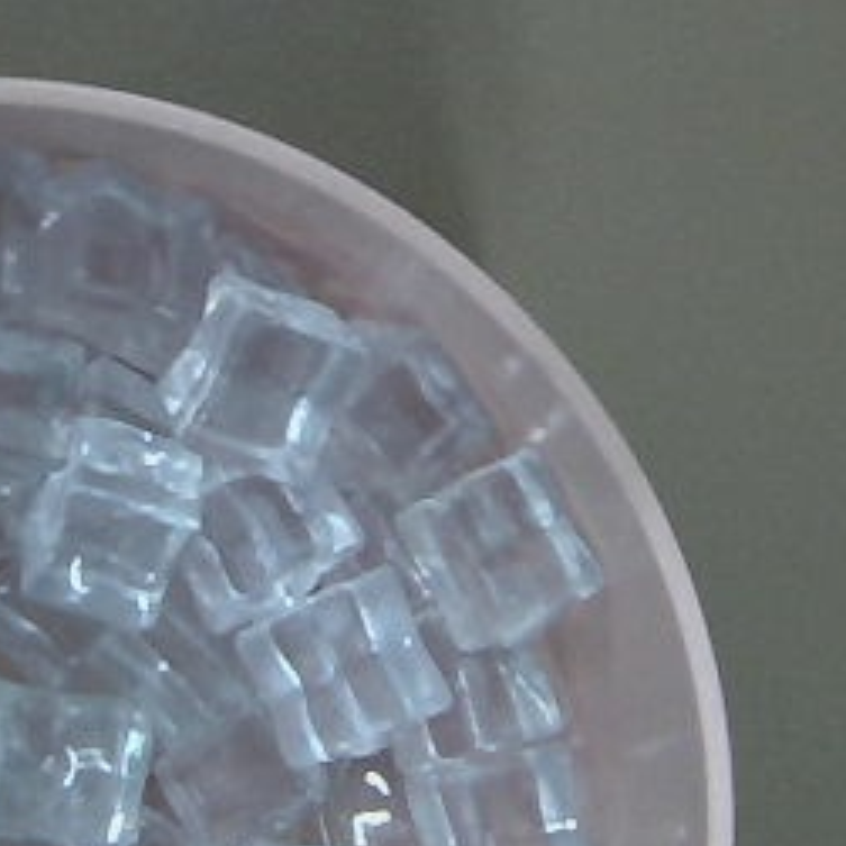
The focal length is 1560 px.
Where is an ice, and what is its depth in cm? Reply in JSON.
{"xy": [342, 672], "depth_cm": 24.4}
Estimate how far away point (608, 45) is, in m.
0.300
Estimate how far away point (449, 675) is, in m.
0.243
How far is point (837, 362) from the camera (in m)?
0.305
